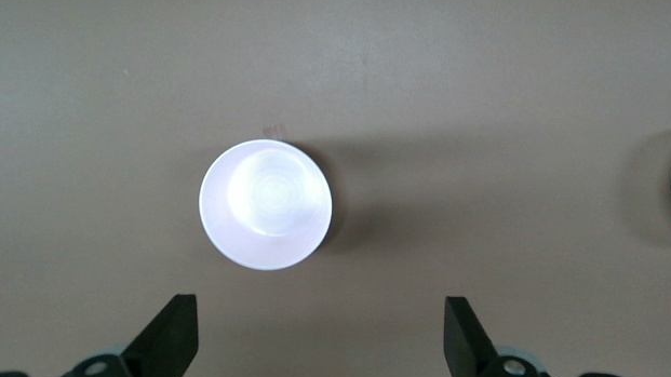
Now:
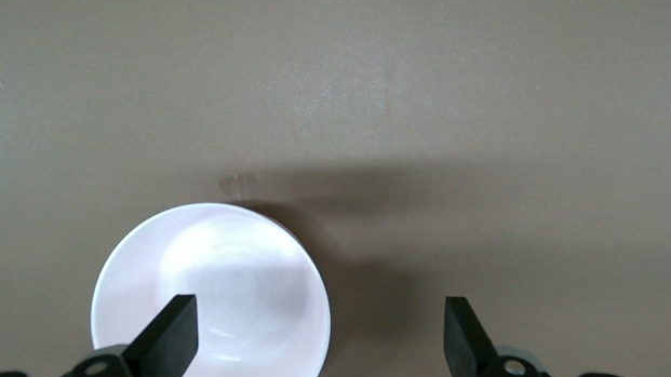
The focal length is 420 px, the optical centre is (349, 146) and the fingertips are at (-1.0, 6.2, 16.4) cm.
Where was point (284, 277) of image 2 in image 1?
[305, 188]
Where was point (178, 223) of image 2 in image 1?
[242, 153]
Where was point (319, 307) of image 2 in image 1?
[325, 203]
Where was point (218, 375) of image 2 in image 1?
[267, 244]
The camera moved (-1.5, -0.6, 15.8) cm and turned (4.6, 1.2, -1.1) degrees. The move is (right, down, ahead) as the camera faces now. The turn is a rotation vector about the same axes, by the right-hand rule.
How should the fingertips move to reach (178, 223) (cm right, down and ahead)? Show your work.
In image 1: (242, 153)
Lens distortion: small
Without the rotation = (242, 153) rotated by (-4.6, -1.2, 1.1) degrees = (232, 185)
Parallax in x = 232 - 178 = 54 px
Pixels from centre = 232 - 349 = -117 px
Depth = (focal length × move right - pixels from centre × move ahead) / parallax = (420 × (-1.5) - (-117) × 15.8) / 54 = (-630 - (-1848.6)) / 54 = 1218.6 / 54 = 22.6 cm
Right of the camera = (x - centre x) × depth / focal length = (178 - 349) × 22.6 / 420 = -9.2 cm
Down from the camera = (y - centre y) × depth / focal length = (223 - 146) × 22.6 / 420 = 4.1 cm
From the fingertips = (right, down, depth) - fingertips = (-9.2, 4.1, 22.6) - (-1.0, 6.2, 16.4) = (-8.2, -2.1, 6.2) cm
Between the fingers? no
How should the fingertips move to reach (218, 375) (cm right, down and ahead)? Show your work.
In image 1: (267, 244)
Lens distortion: small
Without the rotation = (267, 244) rotated by (-4.6, -1.2, 1.1) degrees = (254, 279)
Parallax in y = 279 - 375 = -96 px
Pixels from centre = 279 - 146 = 133 px
Depth = (focal length × move down - pixels from centre × move ahead) / parallax = (420 × (-0.6) - 133 × 15.8) / (-96) = (-252 - 2101.4) / (-96) = -2353.4 / (-96) = 24.5 cm
Right of the camera ≈ -7.7 cm
Down from the camera ≈ 13.5 cm
From the fingertips = (right, down, depth) - fingertips = (-7.7, 13.5, 24.5) - (-1.0, 6.2, 16.4) = (-6.7, 7.3, 8.1) cm
Between the fingers? no
